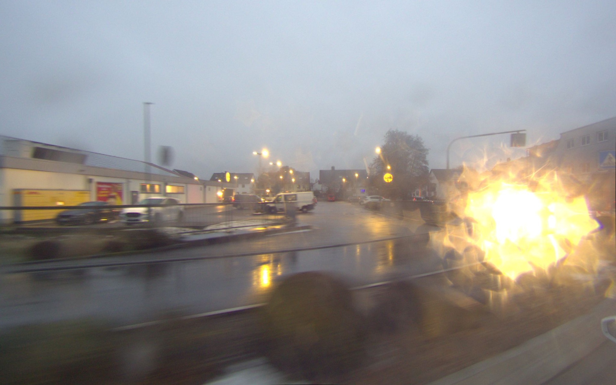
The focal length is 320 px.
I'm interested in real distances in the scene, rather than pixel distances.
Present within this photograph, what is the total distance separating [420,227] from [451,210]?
34.3ft

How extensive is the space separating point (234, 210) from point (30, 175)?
17953 millimetres

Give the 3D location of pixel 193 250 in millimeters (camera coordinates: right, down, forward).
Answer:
(-3142, 1441, 8525)

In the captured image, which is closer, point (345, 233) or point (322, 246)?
point (322, 246)

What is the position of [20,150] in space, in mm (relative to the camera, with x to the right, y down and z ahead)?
(-19261, -2851, 21008)

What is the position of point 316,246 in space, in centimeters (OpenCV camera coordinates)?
(20, 154, 976)

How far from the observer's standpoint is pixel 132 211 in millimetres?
17117

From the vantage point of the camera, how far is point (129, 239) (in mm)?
8539

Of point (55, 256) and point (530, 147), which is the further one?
point (530, 147)

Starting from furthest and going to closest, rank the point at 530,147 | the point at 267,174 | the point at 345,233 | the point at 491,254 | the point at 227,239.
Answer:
the point at 530,147 > the point at 267,174 > the point at 345,233 > the point at 227,239 > the point at 491,254

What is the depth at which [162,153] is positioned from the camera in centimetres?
917

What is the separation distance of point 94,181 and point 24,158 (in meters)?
6.37

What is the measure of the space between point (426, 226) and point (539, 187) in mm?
47697

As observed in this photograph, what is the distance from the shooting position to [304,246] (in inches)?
381

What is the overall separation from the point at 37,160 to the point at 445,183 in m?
28.3

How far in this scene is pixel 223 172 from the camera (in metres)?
62.9

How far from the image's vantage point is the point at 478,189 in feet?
73.9

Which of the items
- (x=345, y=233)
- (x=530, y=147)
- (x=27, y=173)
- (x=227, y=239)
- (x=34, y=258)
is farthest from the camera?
(x=530, y=147)

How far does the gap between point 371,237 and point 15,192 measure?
2152 centimetres

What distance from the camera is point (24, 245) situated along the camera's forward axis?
742 cm

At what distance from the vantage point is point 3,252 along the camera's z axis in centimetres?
792

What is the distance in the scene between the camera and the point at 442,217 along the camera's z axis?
69.1 feet

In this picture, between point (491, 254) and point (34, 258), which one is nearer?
point (491, 254)
